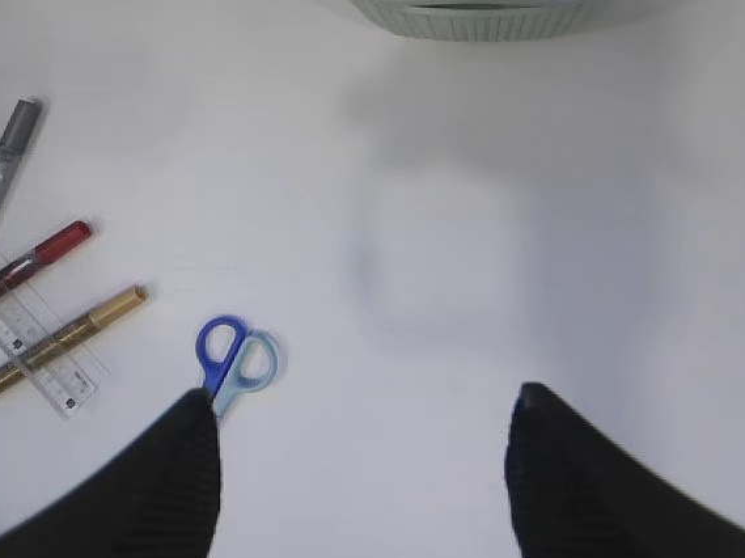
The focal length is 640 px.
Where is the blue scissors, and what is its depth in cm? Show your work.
Pixel: (227, 381)
Opposite edges: (206, 323), (254, 390)
Span in the image = √((254 − 206)² + (390 − 323)²) = 82 px
True span ≈ 5.1 cm
Depth = focal length × true span / span in the image = 640 × 5.1 / 82 = 39.8 cm
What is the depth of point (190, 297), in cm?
39.6
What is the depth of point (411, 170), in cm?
37.1
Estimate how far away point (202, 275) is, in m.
0.395
